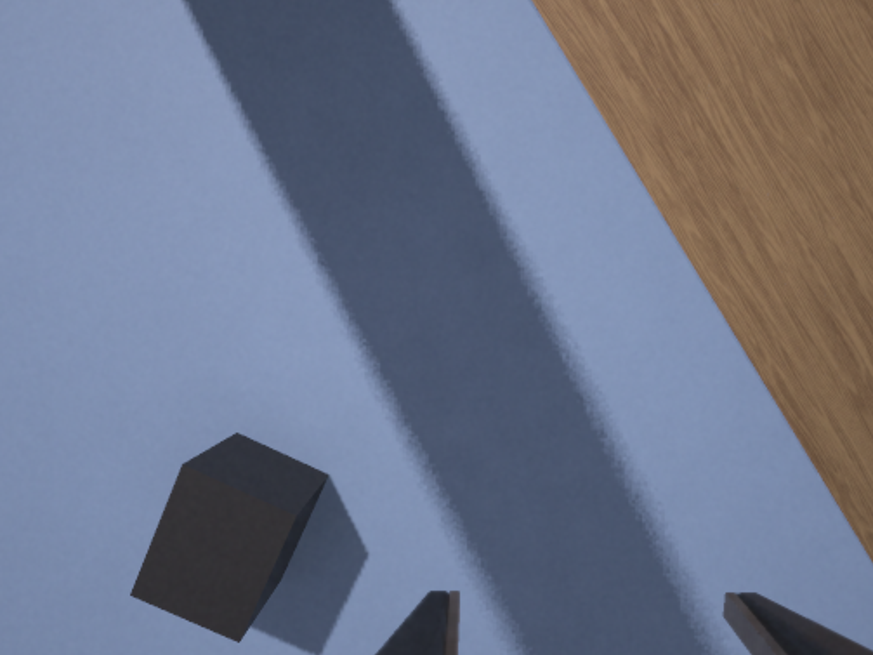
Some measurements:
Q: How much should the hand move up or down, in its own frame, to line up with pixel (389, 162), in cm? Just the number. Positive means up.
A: 11.5
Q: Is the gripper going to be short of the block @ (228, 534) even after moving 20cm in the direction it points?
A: No
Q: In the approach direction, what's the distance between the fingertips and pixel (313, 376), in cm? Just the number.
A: 14.2
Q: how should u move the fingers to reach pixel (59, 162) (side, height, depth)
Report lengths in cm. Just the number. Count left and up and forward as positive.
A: [21.2, 11.5, 14.4]
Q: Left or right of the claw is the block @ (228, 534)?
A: left
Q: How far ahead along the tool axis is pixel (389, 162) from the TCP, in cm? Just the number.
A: 14.5
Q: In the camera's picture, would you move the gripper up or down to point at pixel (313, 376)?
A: up
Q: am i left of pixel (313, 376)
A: No
